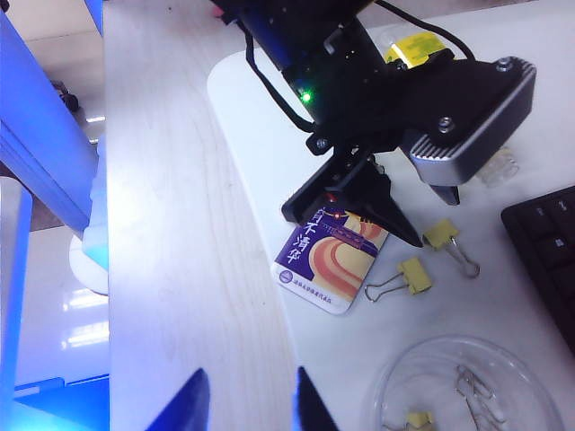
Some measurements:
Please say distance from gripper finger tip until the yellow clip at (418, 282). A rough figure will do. It's 24 centimetres.
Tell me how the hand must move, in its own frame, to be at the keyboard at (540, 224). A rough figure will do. The fingertips will meet the keyboard at (540, 224) after a gripper-frame move of 20 centimetres to the right, 9 centimetres down and 21 centimetres forward.
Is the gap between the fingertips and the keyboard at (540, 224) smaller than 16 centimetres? nope
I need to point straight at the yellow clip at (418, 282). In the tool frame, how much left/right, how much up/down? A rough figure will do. It's 10 centimetres to the right and 13 centimetres down in the gripper's frame.
